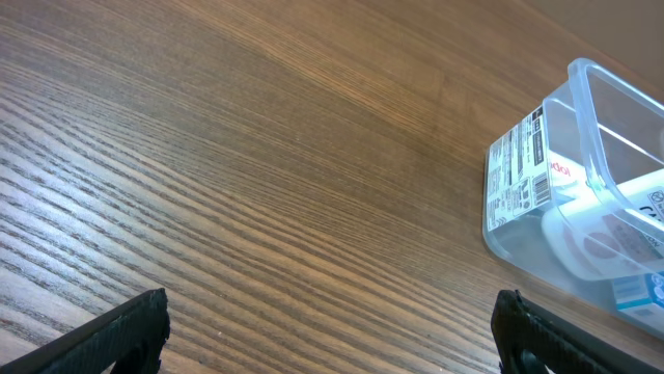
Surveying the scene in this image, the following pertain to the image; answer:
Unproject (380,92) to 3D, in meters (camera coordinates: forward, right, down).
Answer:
(0.293, 0.041, -0.082)

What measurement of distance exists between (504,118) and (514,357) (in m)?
0.315

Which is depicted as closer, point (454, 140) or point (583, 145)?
point (583, 145)

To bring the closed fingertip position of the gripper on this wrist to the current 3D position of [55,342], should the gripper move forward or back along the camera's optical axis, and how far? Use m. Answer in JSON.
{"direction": "back", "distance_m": 0.031}

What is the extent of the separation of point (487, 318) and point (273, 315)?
0.481ft

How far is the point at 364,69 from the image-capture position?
0.301 metres

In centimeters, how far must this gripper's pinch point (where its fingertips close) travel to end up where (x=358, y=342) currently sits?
10.9

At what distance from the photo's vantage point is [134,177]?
185mm

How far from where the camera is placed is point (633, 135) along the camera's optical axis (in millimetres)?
265

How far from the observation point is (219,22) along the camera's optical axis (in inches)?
10.35

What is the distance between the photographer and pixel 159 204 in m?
0.184

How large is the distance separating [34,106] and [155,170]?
72mm

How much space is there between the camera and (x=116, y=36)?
222 millimetres

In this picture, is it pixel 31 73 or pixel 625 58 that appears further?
pixel 625 58

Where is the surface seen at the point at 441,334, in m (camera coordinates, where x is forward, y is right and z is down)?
(0.210, 0.068, 0.092)

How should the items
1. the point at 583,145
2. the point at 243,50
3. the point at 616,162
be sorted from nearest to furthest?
1. the point at 583,145
2. the point at 243,50
3. the point at 616,162

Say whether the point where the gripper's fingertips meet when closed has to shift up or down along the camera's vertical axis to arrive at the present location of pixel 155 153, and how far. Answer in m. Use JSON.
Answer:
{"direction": "up", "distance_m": 0.054}

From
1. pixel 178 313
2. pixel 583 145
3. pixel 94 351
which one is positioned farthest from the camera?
pixel 583 145

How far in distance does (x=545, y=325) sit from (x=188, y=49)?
258 millimetres

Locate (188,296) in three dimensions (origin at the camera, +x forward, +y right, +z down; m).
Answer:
(0.168, -0.073, 0.055)

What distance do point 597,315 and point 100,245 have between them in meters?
0.349

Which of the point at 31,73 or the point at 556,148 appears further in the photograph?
the point at 556,148

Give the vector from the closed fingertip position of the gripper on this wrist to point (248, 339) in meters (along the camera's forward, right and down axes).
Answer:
(0.075, -0.042, 0.043)

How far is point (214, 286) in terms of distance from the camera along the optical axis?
17.5 cm

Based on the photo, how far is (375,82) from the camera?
298 mm

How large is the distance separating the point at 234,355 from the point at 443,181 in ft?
0.641

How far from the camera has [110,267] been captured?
0.531 ft
